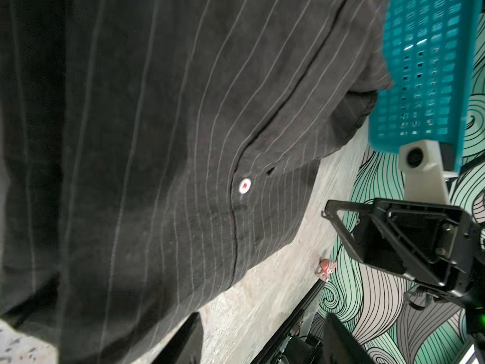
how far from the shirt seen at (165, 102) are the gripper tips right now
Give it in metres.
0.091
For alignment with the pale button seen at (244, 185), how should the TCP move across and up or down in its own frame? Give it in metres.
0.011 to the left, 0.027 up
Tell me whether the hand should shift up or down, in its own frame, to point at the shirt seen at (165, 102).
up
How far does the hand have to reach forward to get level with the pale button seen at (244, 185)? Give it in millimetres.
76
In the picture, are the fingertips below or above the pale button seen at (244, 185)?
below
